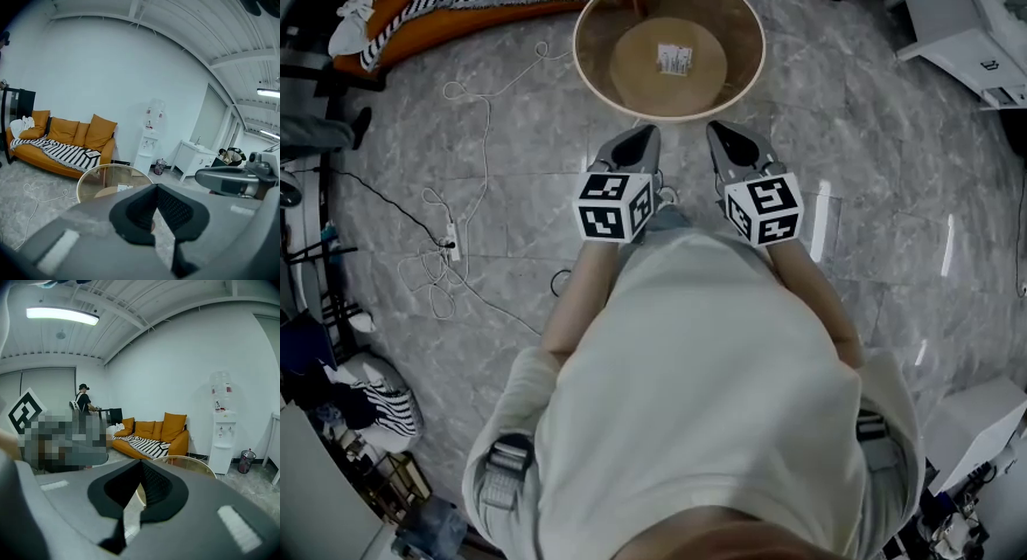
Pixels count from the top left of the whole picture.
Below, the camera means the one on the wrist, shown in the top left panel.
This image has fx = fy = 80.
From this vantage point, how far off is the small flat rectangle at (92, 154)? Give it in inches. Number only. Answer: 36.6
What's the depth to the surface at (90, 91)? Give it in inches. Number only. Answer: 42.0
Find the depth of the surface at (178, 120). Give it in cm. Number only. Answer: 145.6
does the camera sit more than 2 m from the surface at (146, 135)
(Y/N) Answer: N
